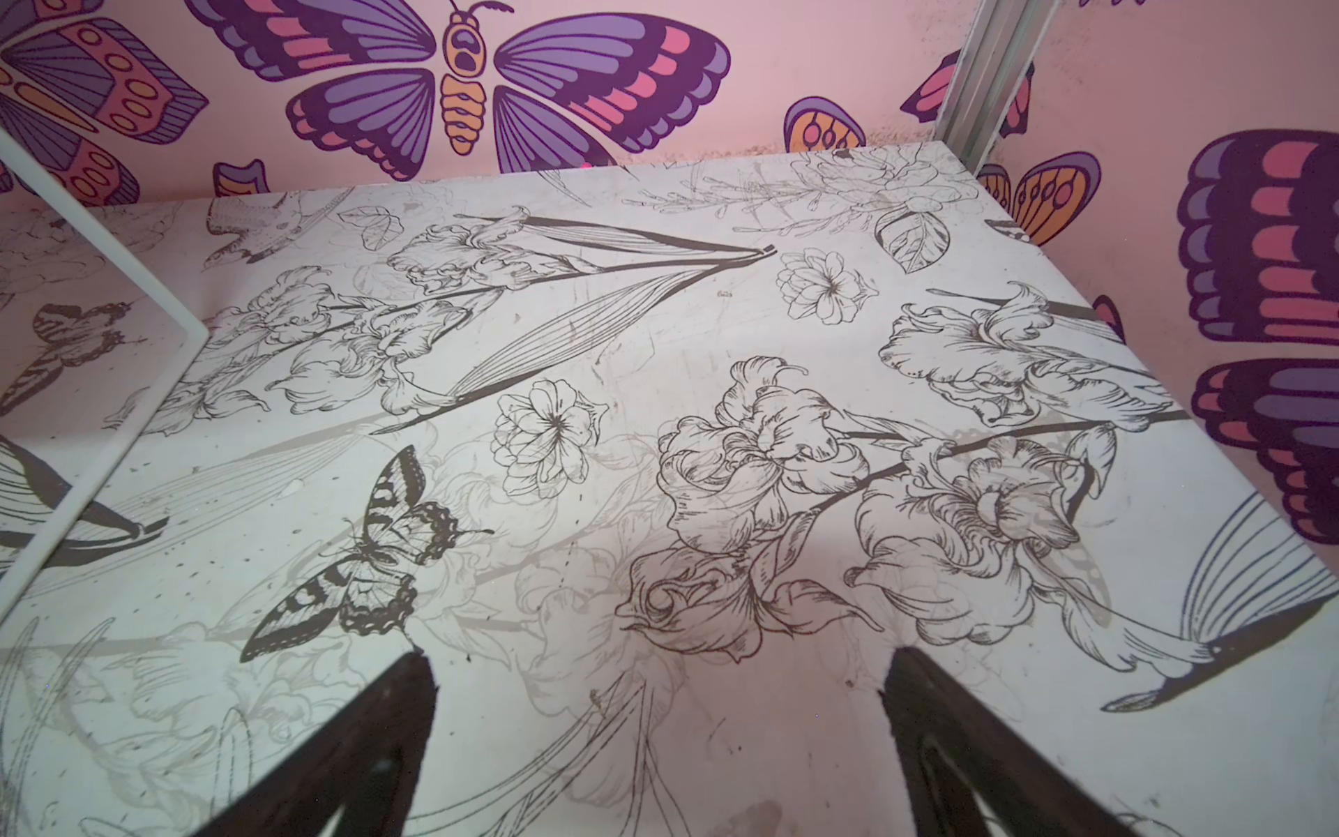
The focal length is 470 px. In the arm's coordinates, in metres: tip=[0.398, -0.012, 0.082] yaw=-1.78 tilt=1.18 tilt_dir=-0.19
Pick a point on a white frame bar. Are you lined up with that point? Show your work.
White frame bar: pixel (100, 472)
Spot straight below the gripper: (670, 744)
Offset right in the picture ~ -0.269 m
Offset up in the picture ~ 0.097 m
Picture right, in the arm's axes = (cos(yaw), sin(yaw)) = (cos(-1.78), sin(-1.78)) = (-0.208, -0.978)
Picture up, in the arm's axes = (-sin(yaw), cos(yaw)) = (0.978, -0.208)
Move = offset right * picture right + offset up * picture up = -0.269 * (-0.208, -0.978) + 0.097 * (0.978, -0.208) = (0.151, 0.243) m
Target = tip + move = (0.398, -0.012) + (0.151, 0.243) = (0.549, 0.231) m
Distance to move = sqrt(0.151**2 + 0.243**2) = 0.286 m
Lined up (within 0.02 m)? 0.286 >= 0.02, so no
